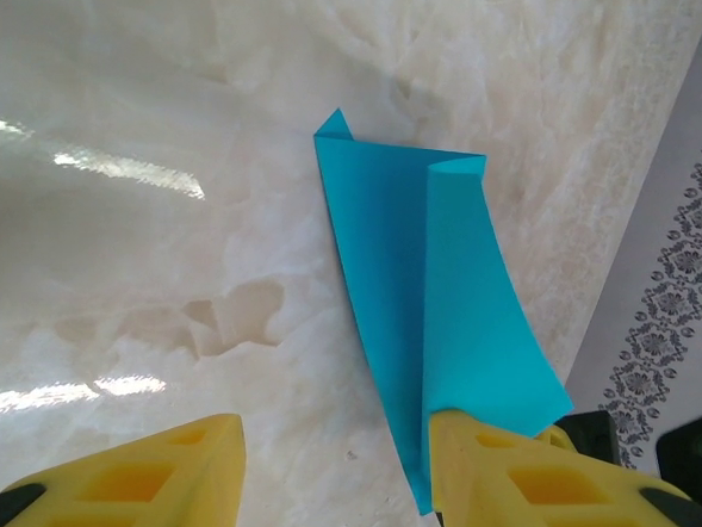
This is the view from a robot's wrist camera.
**What depth does the camera see the spot at pixel x=173, y=29 at?**
4.5 inches

**Tell me how far into the scene the spot at pixel x=180, y=422 sits, measured from the camera.**
6.1 inches

**How far is it from the spot at pixel x=173, y=29 over to the spot at pixel x=179, y=104?**
0.7 inches

